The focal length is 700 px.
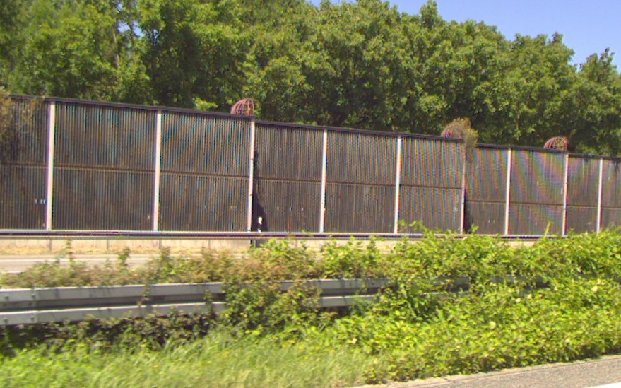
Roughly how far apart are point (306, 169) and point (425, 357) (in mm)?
25296

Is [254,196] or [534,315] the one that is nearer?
[534,315]

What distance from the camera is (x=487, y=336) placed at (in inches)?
297

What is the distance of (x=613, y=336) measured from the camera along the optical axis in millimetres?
8413

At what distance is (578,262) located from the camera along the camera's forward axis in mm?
10124

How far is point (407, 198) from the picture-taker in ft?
113

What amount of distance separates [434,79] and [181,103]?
641 inches

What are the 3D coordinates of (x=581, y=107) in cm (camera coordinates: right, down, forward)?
(1641, -506, 4288)

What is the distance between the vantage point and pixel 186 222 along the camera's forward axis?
28.0m

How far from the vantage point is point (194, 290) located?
273 inches

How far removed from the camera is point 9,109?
82.3 feet

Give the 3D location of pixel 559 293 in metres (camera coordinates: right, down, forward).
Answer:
(3.28, 1.26, 9.24)

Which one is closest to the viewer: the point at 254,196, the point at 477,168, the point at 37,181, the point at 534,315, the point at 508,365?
the point at 508,365

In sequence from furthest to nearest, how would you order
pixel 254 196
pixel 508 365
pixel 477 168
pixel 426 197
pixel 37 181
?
1. pixel 477 168
2. pixel 426 197
3. pixel 254 196
4. pixel 37 181
5. pixel 508 365

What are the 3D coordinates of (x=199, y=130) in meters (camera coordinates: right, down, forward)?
(-4.51, -2.45, 28.09)

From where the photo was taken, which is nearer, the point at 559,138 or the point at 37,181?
the point at 37,181

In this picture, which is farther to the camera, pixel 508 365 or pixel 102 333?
pixel 508 365

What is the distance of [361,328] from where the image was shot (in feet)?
24.2

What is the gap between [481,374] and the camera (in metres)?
6.69

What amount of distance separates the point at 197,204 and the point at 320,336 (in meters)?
21.4

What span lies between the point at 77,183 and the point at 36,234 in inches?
93.0

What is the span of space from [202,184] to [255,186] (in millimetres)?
3446

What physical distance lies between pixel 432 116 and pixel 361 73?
7794 millimetres
